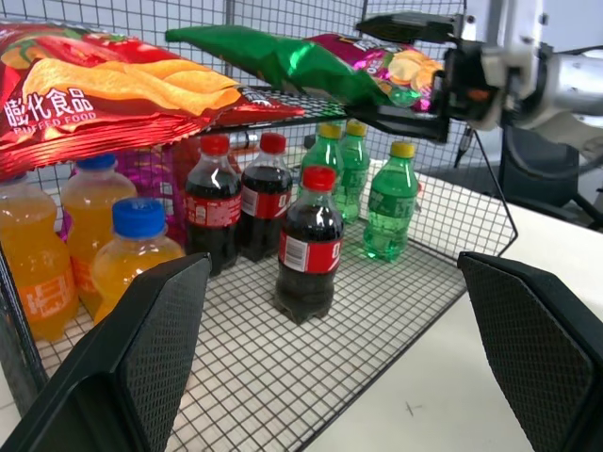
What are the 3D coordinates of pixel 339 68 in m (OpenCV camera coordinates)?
(0.027, -0.116, 0.261)

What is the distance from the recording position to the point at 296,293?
344 millimetres

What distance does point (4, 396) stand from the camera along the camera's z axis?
25.7cm

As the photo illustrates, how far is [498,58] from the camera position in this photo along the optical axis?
0.741 feet

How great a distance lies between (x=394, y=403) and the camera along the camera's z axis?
11.54 inches

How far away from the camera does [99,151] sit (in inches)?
5.34

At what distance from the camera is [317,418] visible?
0.274 m

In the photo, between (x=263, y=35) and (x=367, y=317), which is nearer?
(x=263, y=35)

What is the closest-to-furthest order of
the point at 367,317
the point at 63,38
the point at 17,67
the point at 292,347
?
the point at 17,67
the point at 63,38
the point at 292,347
the point at 367,317

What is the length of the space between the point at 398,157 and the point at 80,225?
1.093 feet

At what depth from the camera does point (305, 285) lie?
0.337 m

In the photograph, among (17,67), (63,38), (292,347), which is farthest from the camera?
(292,347)

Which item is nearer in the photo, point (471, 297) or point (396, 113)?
point (471, 297)

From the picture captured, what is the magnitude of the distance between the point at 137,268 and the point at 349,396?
192mm

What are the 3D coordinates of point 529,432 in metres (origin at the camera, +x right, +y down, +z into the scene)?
(0.045, 0.040, 0.073)

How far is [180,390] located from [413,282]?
40.9cm

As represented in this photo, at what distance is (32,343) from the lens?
0.130 m

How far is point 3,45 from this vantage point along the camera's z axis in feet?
0.466

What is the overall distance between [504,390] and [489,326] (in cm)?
1.4

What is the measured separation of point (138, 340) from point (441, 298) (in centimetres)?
41.5

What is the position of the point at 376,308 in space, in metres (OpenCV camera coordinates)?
(0.080, 0.084, 0.399)
